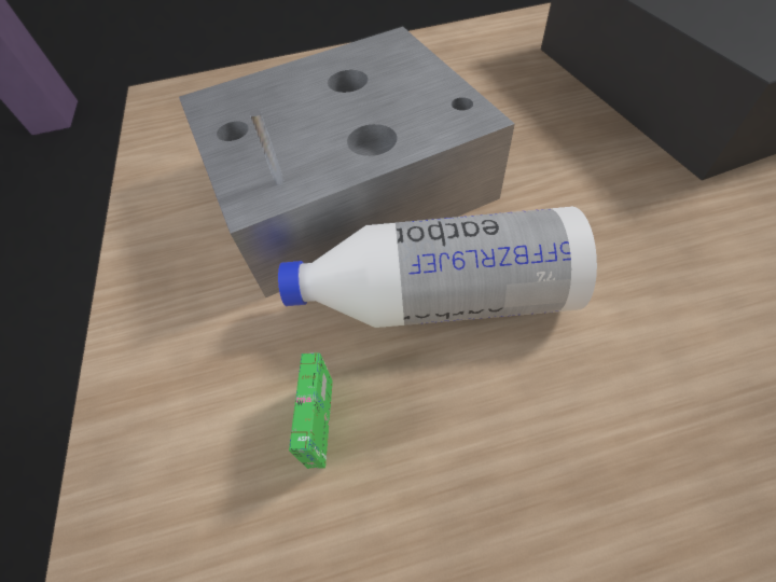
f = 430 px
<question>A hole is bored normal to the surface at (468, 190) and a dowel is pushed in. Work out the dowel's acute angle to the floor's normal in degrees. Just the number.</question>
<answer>90</answer>
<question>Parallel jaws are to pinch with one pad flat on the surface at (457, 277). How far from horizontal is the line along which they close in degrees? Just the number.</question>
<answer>45</answer>
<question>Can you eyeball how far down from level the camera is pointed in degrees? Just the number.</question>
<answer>56</answer>
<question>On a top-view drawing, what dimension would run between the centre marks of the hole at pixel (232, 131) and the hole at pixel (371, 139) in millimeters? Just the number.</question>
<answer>110</answer>
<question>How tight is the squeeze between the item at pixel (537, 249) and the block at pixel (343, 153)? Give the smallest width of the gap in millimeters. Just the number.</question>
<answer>9</answer>
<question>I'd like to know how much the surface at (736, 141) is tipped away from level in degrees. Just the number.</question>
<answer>90</answer>
